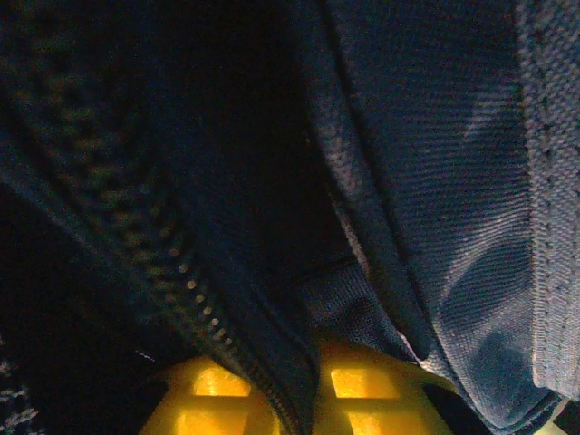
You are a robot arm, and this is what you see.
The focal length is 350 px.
1. Hey, which is nearer the camera, point <308, 72> or point <410, 314>?
A. point <308, 72>
B. point <410, 314>
A.
2. Length of the straight line joining point <410, 314> and point <308, 72>?
A. 3.9 in
B. 2.3 in
B.
3. From the camera, how far is point <574, 219>?
A. 1.5 in
B. 3.0 in
B.
4. How far off is point <426, 42> from whoever took this picture?
A. 8.8 in
B. 17.8 in
C. 2.2 in
D. 4.4 in
C.
5. Along the viewing direction, how far away is point <532, 98>?
A. 0.4 in
B. 1.3 in
C. 2.5 in
D. 0.7 in
C.
6. What is the depth value of point <408, 256>?
A. 2.9 in
B. 1.9 in
C. 0.8 in
D. 1.3 in
A.
